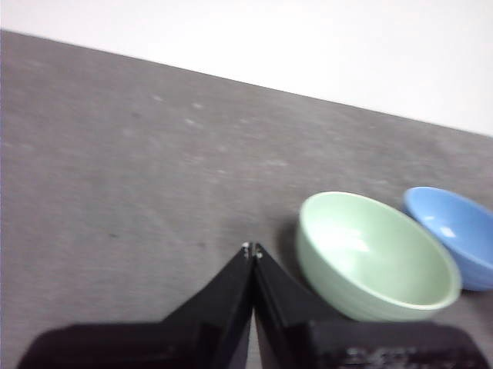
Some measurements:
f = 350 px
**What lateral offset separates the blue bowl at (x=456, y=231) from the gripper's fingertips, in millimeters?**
right by 248

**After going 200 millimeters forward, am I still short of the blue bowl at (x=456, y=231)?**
Yes

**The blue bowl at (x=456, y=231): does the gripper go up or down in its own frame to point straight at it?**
down

